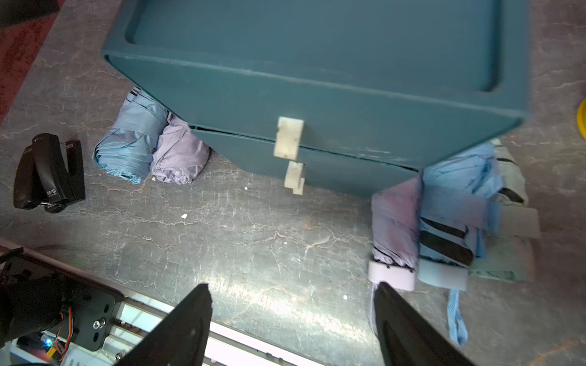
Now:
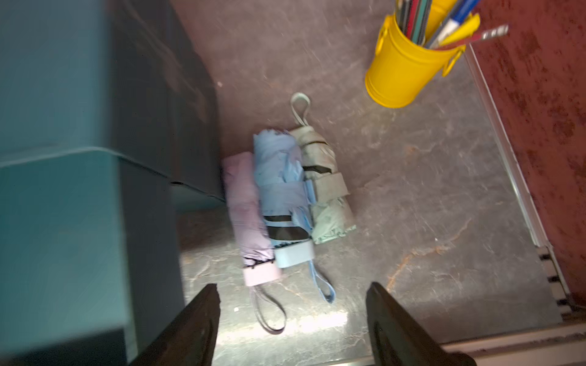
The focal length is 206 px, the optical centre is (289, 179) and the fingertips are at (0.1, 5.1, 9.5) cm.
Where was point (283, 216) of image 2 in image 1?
[457, 230]
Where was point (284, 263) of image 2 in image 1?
[430, 280]
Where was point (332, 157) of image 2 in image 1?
[525, 186]
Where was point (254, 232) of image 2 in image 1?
[402, 231]
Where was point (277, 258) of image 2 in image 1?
[421, 271]
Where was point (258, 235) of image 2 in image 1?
[405, 236]
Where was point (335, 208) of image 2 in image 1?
[517, 248]
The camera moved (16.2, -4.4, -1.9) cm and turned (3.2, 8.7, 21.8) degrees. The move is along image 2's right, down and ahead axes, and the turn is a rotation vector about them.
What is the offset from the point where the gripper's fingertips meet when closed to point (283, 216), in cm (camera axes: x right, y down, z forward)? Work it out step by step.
Same point in image 1: (457, 230)
Lens distortion: small
With the camera's turn undone = (457, 230) rotated by (-3.2, -8.7, -21.8) degrees = (420, 182)
Shift in x = 420 - 283 = 137 px
Pixels from centre = 420 - 289 = 131 px
Depth = (focal length × move right - pixels from centre × move ahead) / shift = (206 × 16.2 - 131 × (-1.9)) / 137 = (3337.2 - (-248.9)) / 137 = 3586.1 / 137 = 26.2 cm
Right of the camera ≈ -0.7 cm
Down from the camera ≈ 4.4 cm
Offset = (right, down, depth) - fingertips = (-0.7, 4.4, 26.2) - (0.1, 5.1, 9.5) = (-0.8, -0.7, 16.7) cm
Between the fingers? no
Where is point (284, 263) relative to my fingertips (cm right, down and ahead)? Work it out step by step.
Same point in image 1: (430, 280)
Lens distortion: small
With the camera's turn undone = (430, 280) rotated by (-3.2, -8.7, -21.8) degrees = (417, 234)
Shift in x = 417 - 284 = 133 px
Pixels from centre = 417 - 289 = 128 px
Depth = (focal length × move right - pixels from centre × move ahead) / shift = (206 × 16.2 - 128 × (-1.9)) / 133 = (3337.2 - (-243.2)) / 133 = 3580.4 / 133 = 26.9 cm
Right of the camera ≈ -0.6 cm
Down from the camera ≈ 10.3 cm
Offset = (right, down, depth) - fingertips = (-0.6, 10.3, 26.9) - (0.1, 5.1, 9.5) = (-0.7, 5.2, 17.4) cm
Between the fingers? no
